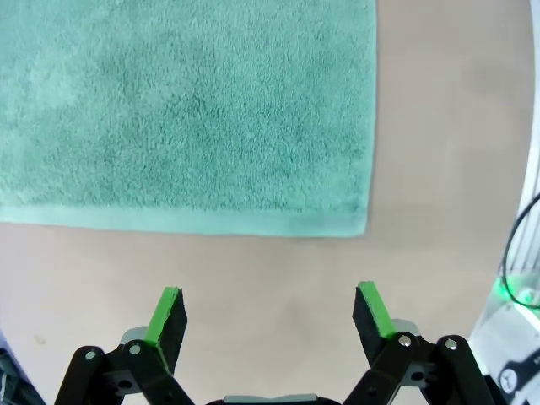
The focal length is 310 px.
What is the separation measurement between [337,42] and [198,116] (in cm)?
9.9

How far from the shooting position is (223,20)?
6.55 inches

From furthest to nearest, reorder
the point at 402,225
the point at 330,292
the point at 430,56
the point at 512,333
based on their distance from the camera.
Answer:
1. the point at 512,333
2. the point at 330,292
3. the point at 402,225
4. the point at 430,56

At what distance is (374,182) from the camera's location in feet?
0.646

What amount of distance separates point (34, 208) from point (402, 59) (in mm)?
317

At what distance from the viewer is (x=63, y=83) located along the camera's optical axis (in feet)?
0.596

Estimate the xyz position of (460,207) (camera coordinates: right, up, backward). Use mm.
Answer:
(143, 1, -199)

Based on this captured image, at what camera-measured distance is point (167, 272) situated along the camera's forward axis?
0.231 m

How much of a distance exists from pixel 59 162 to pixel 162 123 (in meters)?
0.099

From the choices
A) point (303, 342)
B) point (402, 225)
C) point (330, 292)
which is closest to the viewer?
point (402, 225)

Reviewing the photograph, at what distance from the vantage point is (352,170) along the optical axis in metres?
0.195

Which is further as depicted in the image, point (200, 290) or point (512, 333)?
point (512, 333)

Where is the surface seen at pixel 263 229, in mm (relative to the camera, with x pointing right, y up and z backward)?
(-3, -15, -213)

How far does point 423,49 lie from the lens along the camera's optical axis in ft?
0.536

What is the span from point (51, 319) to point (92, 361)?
0.276m

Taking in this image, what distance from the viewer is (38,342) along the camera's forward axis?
11.48 inches

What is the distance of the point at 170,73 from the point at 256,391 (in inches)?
11.80

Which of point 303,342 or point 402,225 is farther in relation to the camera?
point 303,342

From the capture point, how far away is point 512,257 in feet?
1.172

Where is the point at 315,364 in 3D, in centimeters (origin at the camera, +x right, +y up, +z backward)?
(4.3, -14.5, -25.8)

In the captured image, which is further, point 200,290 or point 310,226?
point 200,290

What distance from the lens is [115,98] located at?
186 millimetres

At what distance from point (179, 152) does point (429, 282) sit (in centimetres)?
21.6
